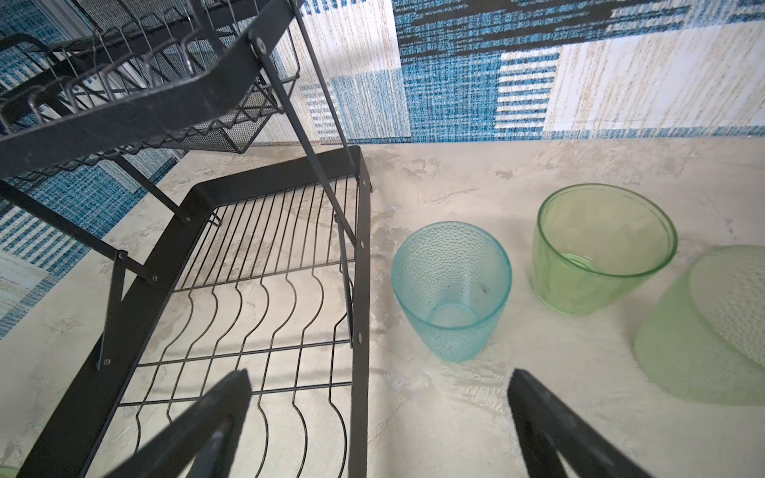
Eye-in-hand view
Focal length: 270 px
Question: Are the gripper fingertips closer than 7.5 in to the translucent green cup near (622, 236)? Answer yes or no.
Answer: no

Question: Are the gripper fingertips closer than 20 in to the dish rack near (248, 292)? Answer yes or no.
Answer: yes

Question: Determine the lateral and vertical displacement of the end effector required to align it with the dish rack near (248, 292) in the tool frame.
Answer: left 6.3 in / down 4.9 in

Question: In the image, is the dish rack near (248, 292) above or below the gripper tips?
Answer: above

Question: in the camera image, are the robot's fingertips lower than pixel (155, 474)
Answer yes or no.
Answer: no

